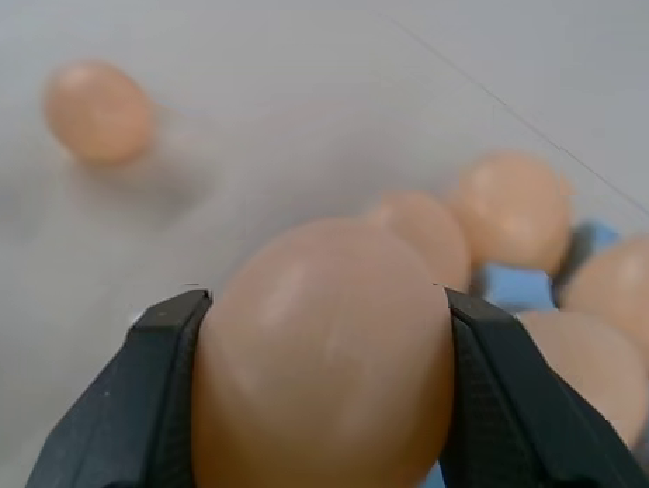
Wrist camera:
How much farther away does the spot at pixel (482, 291) sit than the spot at pixel (537, 318) in inches?
1.1
How much distance separates the camera from the spot at pixel (493, 214) in inches?
7.2
What's the camera's distance to the spot at pixel (208, 352) in inches?
3.0
Looking at this photo, what's the depth of the egg at (322, 379) in inches?
2.8
Could you figure out which of the spot at pixel (506, 262) and the spot at pixel (253, 274) is farther away?
spot at pixel (506, 262)
If I'm looking through this camera, how far away is the spot at pixel (290, 359) in inches?
2.8
Straight-line distance, the egg at (322, 379) to the spot at pixel (537, 318) in inches?
3.7
